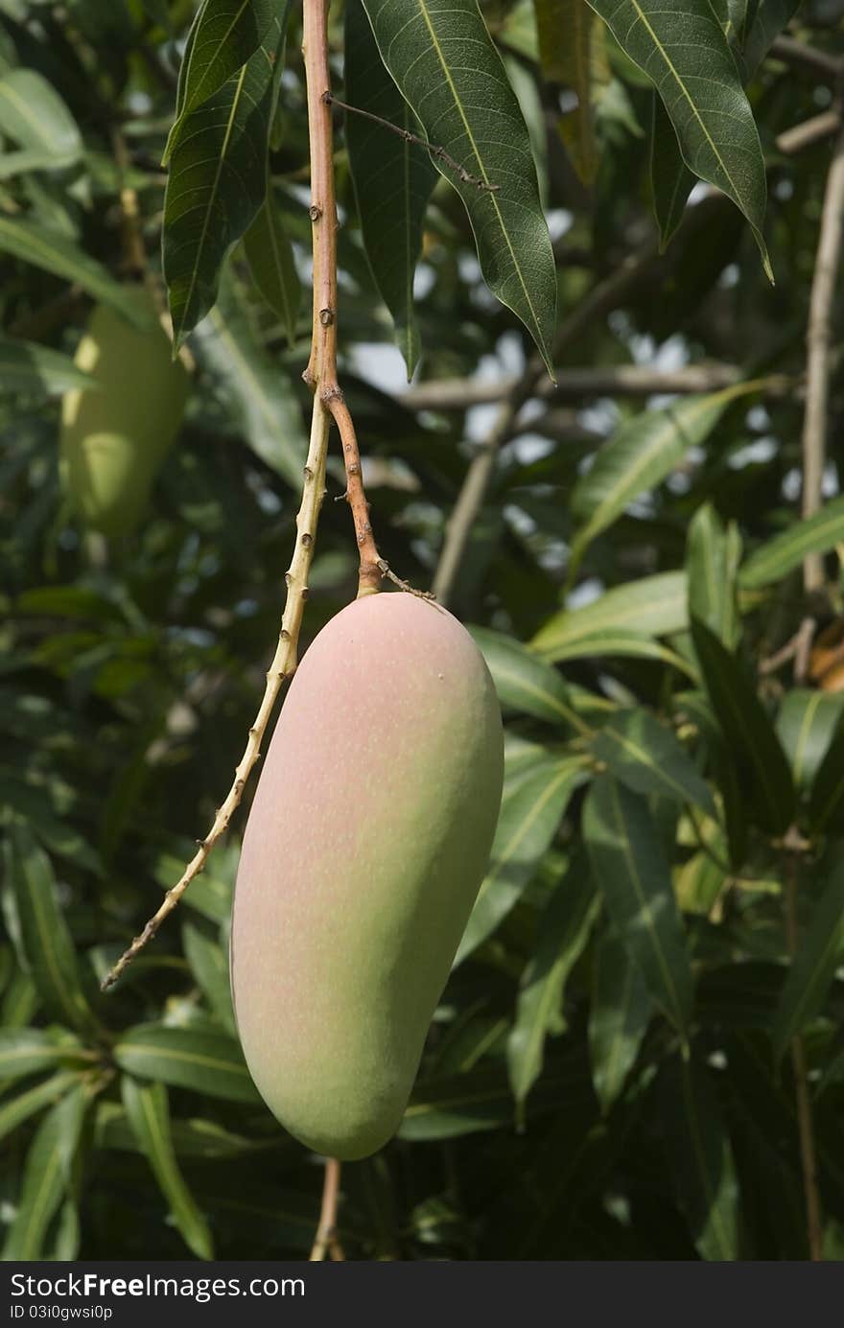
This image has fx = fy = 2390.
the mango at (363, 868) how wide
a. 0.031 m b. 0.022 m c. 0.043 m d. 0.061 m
d. 0.061 m
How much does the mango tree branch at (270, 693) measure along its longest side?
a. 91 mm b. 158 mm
b. 158 mm
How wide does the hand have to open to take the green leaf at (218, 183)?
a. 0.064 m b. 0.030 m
b. 0.030 m
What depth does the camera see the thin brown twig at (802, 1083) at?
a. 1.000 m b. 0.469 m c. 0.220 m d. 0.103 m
a. 1.000 m
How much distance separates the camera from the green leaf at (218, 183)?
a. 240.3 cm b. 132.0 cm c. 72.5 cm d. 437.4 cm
c. 72.5 cm
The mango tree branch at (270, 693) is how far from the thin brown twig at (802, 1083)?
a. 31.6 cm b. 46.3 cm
b. 46.3 cm
